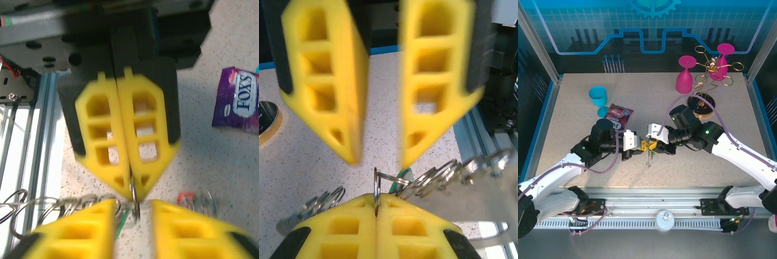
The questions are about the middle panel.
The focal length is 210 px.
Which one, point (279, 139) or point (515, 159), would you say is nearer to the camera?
point (515, 159)

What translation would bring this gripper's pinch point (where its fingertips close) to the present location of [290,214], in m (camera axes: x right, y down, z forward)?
(-0.145, 0.097, 0.218)

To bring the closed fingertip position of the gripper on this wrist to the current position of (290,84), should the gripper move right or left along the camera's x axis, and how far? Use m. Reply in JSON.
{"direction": "left", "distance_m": 0.028}

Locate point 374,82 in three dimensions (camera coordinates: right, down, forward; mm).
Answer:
(-37, -120, 534)

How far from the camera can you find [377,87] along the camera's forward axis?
0.517 meters

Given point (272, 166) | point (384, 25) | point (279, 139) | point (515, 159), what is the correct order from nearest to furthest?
1. point (384, 25)
2. point (515, 159)
3. point (272, 166)
4. point (279, 139)

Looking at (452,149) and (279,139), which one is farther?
(279,139)

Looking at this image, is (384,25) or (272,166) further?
(272,166)

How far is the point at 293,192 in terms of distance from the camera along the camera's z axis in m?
0.337

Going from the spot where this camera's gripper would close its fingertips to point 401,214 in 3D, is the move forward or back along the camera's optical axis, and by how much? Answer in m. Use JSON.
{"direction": "back", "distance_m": 0.021}

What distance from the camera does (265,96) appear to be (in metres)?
0.557

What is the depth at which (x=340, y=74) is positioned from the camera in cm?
6.8

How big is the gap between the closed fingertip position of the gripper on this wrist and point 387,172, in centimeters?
25.4

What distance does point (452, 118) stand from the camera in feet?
0.229

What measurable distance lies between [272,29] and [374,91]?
445mm

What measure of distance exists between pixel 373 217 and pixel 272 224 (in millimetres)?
311

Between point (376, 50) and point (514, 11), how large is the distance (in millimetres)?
433

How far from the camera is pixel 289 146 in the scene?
41.3 cm

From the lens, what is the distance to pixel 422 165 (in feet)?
1.133

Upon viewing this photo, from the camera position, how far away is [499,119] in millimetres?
381

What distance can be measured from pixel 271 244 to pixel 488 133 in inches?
15.12

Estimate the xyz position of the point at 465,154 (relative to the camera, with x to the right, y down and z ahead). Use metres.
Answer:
(0.127, 0.040, 0.355)

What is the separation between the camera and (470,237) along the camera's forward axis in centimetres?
26.5

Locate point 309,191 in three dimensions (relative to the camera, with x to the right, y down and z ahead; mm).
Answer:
(-131, 102, 336)

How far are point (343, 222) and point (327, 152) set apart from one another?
1.093 ft

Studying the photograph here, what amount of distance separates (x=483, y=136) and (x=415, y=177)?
0.471ft

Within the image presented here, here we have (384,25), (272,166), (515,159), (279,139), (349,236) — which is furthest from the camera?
(279,139)
